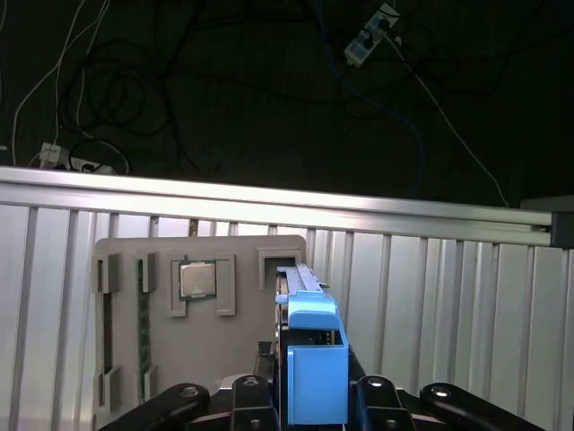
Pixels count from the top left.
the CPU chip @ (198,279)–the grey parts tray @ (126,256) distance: 74 millimetres.
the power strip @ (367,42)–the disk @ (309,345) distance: 1295 millimetres.
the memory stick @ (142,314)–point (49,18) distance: 1318 millimetres.
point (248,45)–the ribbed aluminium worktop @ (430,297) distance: 1106 millimetres.
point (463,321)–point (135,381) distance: 337 millimetres.
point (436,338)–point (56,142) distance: 1280 millimetres.
